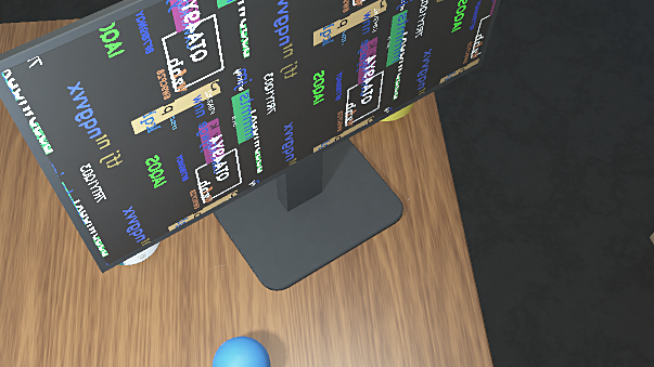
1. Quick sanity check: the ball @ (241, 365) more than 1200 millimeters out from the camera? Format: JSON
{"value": false}
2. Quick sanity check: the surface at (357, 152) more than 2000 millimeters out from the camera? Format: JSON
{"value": false}
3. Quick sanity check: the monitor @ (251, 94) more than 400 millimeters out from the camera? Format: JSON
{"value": true}
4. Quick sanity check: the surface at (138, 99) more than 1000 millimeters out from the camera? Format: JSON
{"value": false}
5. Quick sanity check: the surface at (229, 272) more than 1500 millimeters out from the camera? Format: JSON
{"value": false}
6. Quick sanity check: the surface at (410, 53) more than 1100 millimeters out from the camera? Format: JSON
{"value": false}
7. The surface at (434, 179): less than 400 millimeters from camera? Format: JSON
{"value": false}
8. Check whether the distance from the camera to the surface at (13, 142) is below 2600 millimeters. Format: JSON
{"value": true}
